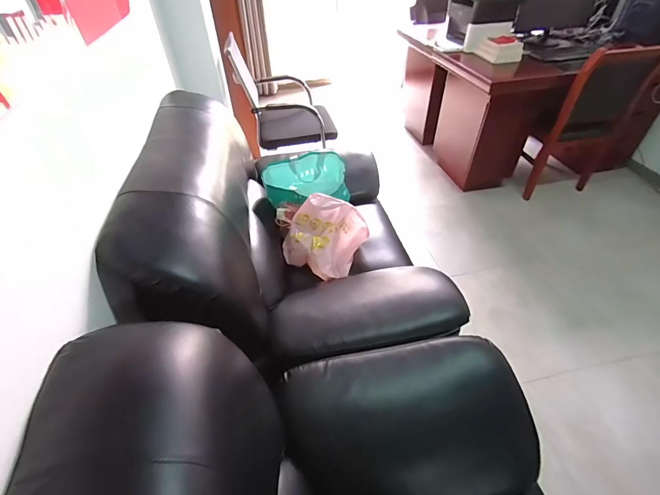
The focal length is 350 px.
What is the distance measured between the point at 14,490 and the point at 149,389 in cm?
17.2

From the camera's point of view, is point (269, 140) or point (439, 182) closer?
point (269, 140)

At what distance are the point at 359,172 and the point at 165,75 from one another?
1033 mm

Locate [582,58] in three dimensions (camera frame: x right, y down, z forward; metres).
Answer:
(1.508, -1.126, 2.138)

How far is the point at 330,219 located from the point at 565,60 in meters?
2.03

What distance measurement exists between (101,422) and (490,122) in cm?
266.9

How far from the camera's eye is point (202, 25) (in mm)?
1718

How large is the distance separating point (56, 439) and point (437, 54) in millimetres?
2843

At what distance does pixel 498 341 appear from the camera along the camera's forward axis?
1706 mm

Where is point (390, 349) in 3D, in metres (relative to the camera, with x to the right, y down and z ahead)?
(0.158, 0.271, 0.910)

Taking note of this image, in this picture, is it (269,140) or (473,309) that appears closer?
(473,309)

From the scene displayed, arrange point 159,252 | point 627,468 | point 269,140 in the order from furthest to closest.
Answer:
1. point 269,140
2. point 627,468
3. point 159,252

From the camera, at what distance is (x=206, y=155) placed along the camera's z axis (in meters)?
1.10

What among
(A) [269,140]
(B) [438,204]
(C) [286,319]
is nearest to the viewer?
(C) [286,319]

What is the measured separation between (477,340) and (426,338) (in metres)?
0.13

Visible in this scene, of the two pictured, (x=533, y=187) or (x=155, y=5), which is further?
(x=533, y=187)

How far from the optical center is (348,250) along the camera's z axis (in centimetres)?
133.3

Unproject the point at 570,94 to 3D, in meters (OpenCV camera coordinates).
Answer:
(1.459, -0.925, 2.163)

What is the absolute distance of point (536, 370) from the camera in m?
1.62

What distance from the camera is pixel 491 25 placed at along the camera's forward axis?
2366 millimetres

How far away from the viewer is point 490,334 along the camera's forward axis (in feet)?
5.64

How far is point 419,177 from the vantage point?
110.03 inches

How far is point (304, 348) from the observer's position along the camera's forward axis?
92.7cm
